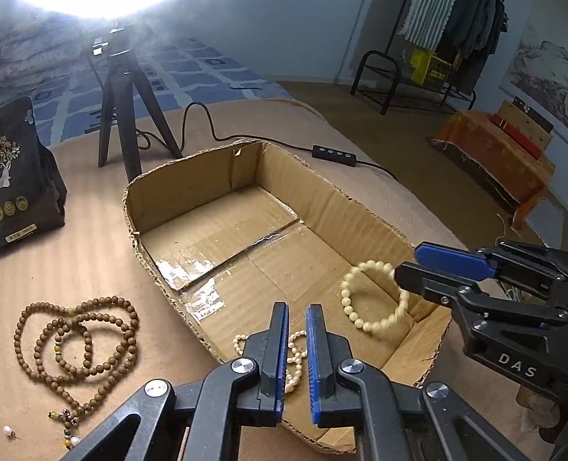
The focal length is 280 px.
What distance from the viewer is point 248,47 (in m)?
1.44

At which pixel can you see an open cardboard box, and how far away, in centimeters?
(367,223), 25.3 centimeters

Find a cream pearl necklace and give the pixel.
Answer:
[293, 359]

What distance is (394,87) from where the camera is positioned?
4.910ft

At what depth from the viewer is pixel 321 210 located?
0.935ft

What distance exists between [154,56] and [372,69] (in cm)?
141.7

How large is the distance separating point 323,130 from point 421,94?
97.67 inches

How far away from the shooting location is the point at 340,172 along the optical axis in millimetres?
402

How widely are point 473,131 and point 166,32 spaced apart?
175.3cm

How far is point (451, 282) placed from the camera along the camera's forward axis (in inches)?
5.43

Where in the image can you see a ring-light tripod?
(124,106)

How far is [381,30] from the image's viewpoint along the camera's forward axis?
5.635 ft

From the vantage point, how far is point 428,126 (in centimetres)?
175.8

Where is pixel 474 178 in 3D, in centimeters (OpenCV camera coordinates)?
(111.1, -31.6, 133.2)

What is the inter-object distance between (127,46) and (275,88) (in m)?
0.51

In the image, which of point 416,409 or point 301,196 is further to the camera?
point 301,196

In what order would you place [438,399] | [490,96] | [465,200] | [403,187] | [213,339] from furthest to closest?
[490,96] → [465,200] → [403,187] → [213,339] → [438,399]

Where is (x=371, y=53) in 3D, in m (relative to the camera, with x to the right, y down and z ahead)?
(0.571, -1.200, 1.526)

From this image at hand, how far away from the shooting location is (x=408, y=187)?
1083 millimetres

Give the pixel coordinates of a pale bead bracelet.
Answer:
(374, 295)

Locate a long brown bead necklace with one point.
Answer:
(74, 345)

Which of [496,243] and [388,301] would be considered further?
[496,243]
